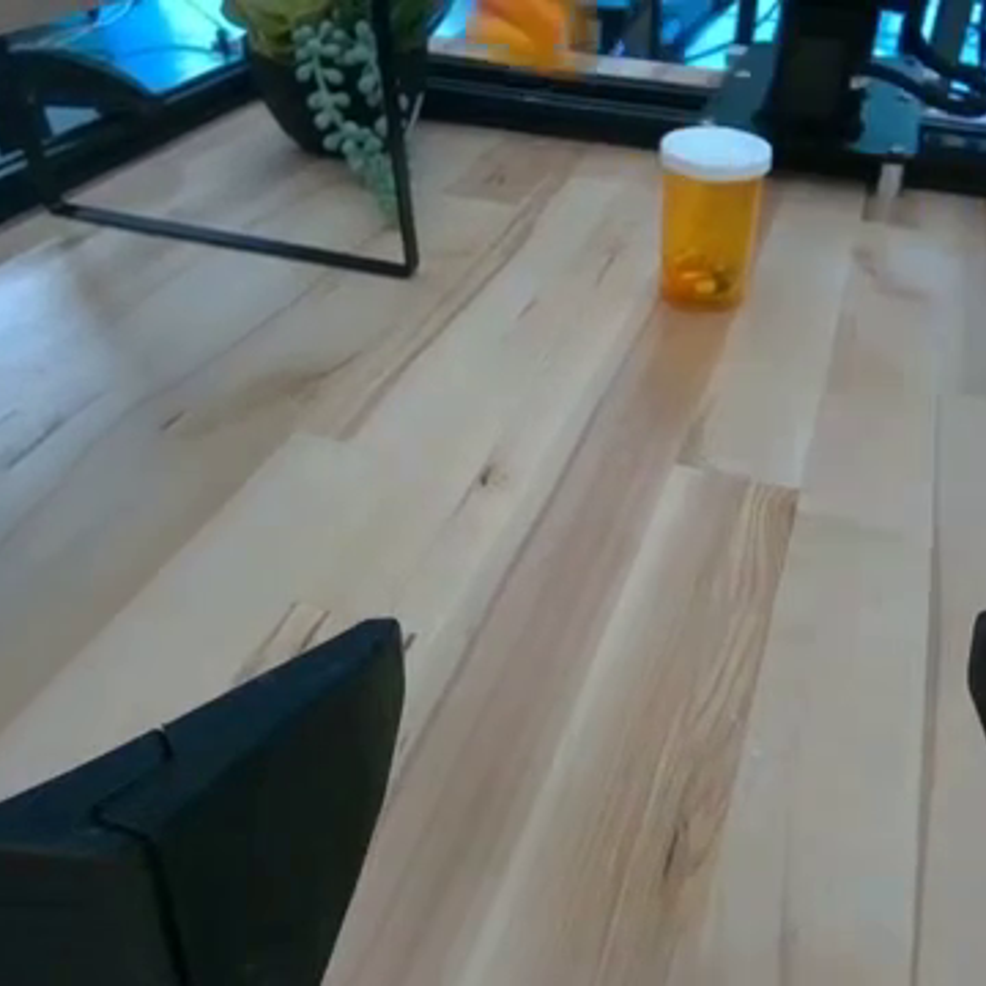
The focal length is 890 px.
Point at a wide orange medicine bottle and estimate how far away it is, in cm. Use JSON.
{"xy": [716, 160], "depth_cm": 35.4}
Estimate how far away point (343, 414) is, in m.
0.324
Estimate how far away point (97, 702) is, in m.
0.226
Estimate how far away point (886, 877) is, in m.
0.198
